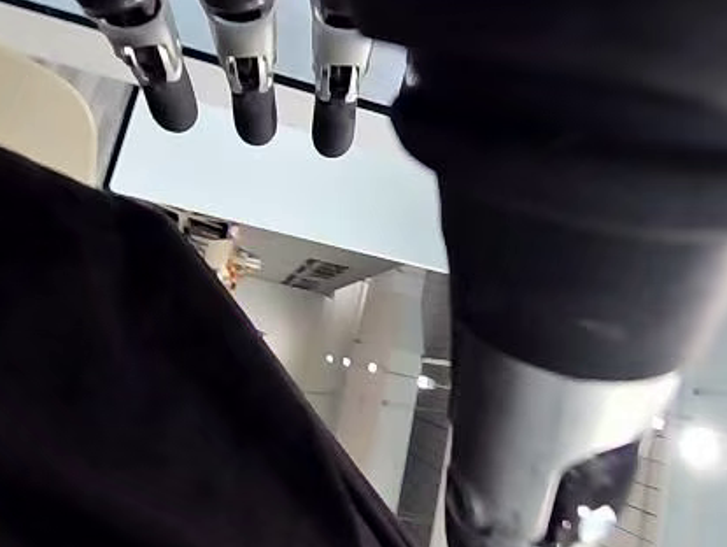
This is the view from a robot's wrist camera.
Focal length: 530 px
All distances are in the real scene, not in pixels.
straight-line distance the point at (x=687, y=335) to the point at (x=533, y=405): 2.2 cm
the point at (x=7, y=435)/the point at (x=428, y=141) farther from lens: the point at (x=7, y=435)
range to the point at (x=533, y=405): 8.0 cm
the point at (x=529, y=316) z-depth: 7.0 cm
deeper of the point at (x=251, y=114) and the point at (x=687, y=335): the point at (x=251, y=114)
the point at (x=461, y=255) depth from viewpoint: 6.9 cm
